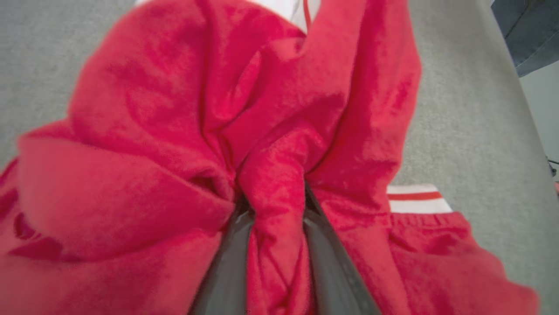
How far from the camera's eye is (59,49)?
0.117 m

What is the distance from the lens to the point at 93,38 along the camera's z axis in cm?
11.8

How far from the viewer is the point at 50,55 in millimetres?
115

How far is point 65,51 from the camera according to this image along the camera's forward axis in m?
0.116

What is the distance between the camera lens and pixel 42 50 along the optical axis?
0.117 metres

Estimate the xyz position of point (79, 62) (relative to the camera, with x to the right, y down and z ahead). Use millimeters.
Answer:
(-109, -49, 113)

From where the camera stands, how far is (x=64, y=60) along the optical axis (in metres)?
0.114

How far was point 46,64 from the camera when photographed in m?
0.113

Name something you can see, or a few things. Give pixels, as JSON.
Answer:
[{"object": "shirt", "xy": [175, 109]}]

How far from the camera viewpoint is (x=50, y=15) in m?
0.125

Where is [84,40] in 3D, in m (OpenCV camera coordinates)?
(-0.111, -0.064, 0.118)
